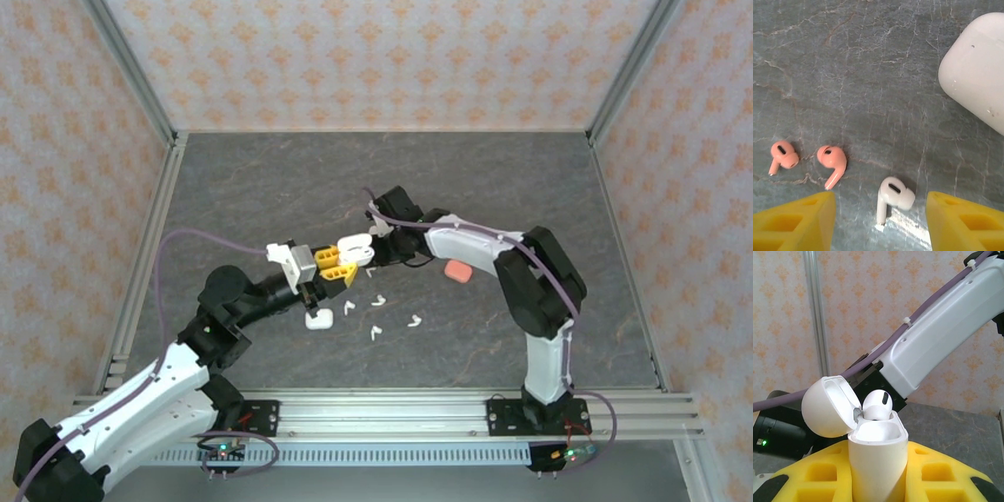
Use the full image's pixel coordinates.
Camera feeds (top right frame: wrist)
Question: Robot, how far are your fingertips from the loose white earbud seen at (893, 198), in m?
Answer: 0.03

